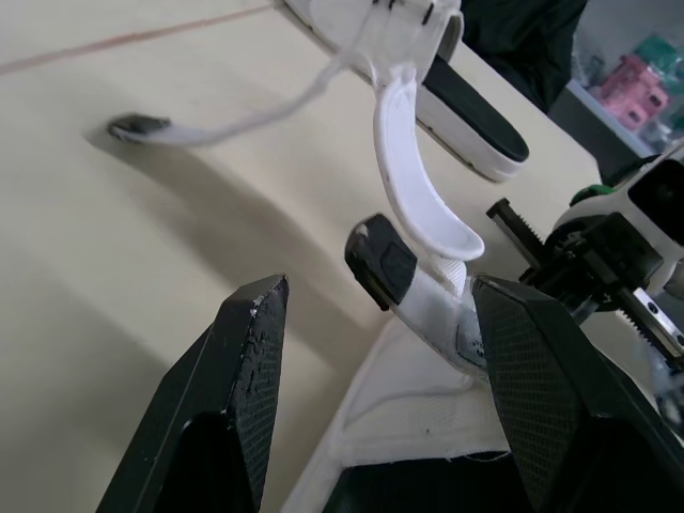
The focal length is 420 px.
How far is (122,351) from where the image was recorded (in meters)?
0.13

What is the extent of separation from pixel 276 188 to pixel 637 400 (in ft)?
0.60

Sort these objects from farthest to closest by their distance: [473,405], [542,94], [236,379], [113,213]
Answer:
[542,94] → [113,213] → [473,405] → [236,379]

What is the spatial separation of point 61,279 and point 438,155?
0.29 metres

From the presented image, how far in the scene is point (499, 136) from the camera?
0.36 m

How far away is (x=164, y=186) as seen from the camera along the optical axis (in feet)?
0.59

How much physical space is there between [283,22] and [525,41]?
754mm

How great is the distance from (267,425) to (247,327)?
0.74 inches

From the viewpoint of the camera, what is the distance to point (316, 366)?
16.3cm

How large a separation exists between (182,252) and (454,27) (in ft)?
1.01

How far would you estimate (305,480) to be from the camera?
12.2cm

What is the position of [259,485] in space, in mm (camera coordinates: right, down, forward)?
(-14, 37, 69)

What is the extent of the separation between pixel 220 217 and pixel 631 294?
8.09 inches

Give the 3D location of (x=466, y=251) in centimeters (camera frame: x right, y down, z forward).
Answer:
(4.1, -0.2, 13.9)

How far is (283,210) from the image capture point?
0.21 m

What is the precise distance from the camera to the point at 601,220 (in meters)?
0.22

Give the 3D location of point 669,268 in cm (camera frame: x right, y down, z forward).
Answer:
(17.4, 0.5, 22.1)

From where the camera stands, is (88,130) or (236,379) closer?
(236,379)

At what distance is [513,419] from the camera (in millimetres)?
77

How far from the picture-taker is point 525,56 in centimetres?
89.6

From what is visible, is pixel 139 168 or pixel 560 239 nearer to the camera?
pixel 139 168

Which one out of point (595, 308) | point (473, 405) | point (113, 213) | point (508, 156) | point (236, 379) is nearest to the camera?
point (236, 379)

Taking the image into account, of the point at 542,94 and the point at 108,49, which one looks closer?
the point at 108,49
